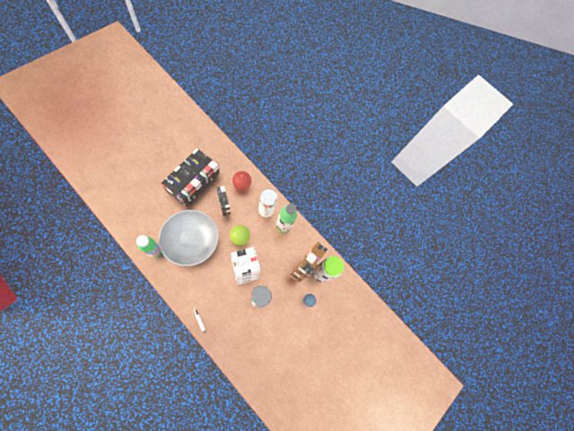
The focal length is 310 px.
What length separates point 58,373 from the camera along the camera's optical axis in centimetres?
137.3

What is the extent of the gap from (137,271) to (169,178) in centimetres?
77.1

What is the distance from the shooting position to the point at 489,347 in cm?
166.4

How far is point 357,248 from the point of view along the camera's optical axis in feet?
5.729

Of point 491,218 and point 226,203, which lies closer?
point 226,203

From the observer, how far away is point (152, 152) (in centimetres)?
110.2

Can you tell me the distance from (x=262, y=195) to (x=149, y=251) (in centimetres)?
37.6

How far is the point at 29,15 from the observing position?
6.407 ft

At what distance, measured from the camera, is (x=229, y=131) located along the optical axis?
6.157 ft

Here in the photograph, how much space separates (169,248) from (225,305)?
25.5 cm

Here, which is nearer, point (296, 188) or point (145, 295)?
point (145, 295)

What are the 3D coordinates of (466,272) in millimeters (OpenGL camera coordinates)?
(1041, -330, -1787)

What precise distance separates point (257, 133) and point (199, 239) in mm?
1060

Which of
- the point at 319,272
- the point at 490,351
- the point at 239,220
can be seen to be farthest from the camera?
the point at 490,351

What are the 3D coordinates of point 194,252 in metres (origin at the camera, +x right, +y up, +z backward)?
(-0.302, -0.121, -1.005)

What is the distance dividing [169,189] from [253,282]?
0.406 m

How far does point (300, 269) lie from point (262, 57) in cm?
174.2

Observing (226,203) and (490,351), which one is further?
(490,351)

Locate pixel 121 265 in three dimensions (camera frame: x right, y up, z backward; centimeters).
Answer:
(-83.2, -25.0, -155.2)

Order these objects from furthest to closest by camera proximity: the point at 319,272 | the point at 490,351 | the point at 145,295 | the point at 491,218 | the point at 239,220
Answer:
the point at 491,218, the point at 490,351, the point at 145,295, the point at 239,220, the point at 319,272

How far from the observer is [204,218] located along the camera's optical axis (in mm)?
1018

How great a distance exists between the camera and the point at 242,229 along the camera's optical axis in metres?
0.994

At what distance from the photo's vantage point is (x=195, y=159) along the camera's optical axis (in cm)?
104.3
